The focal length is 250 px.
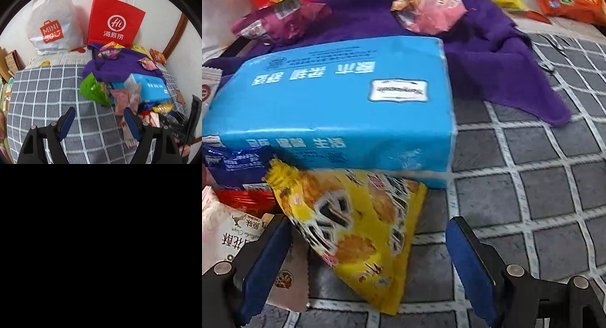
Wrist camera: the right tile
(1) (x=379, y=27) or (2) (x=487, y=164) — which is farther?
(1) (x=379, y=27)

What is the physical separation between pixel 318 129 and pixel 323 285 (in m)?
0.081

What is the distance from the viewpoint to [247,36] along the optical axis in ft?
0.764

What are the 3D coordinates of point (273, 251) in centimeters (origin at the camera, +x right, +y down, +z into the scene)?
(-4.8, 3.4, 8.2)

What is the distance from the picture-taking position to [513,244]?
124 millimetres

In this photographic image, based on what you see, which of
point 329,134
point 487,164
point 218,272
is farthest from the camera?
point 487,164

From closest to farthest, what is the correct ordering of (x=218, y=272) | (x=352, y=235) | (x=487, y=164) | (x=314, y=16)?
(x=218, y=272) < (x=352, y=235) < (x=487, y=164) < (x=314, y=16)

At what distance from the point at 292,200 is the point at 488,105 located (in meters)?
0.159

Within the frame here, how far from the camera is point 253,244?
0.076 m

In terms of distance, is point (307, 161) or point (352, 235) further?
point (307, 161)

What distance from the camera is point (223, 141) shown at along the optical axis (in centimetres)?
11.2

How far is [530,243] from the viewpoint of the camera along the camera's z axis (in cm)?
12.3

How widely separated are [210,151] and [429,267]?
0.141m

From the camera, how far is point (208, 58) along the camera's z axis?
0.319 metres

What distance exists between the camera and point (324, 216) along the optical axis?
0.273 feet

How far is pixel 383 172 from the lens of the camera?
0.420 ft

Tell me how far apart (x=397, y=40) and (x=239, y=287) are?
0.490 feet

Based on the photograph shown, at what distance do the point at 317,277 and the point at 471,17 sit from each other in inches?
12.08

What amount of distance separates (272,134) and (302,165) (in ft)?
0.083

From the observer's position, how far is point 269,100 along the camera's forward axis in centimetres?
11.9

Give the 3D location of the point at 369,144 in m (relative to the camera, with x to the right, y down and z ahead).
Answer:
(-0.016, -0.009, 0.110)

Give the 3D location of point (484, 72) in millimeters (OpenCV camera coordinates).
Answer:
(62, -67, 171)
